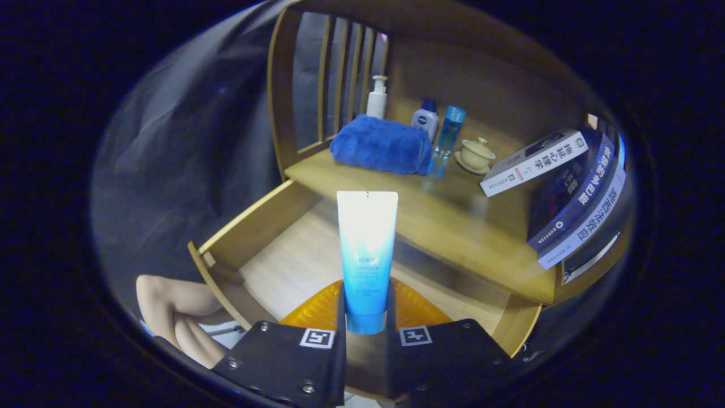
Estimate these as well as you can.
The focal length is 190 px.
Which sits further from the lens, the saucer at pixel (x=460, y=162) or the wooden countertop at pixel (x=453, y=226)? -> saucer
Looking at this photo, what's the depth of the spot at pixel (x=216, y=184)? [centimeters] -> 49.7
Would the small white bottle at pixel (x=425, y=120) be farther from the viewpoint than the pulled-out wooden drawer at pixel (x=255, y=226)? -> Yes.
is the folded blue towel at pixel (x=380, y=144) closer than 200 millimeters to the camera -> No.
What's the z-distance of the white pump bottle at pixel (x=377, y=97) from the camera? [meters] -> 0.340
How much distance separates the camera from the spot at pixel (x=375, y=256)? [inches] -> 4.3
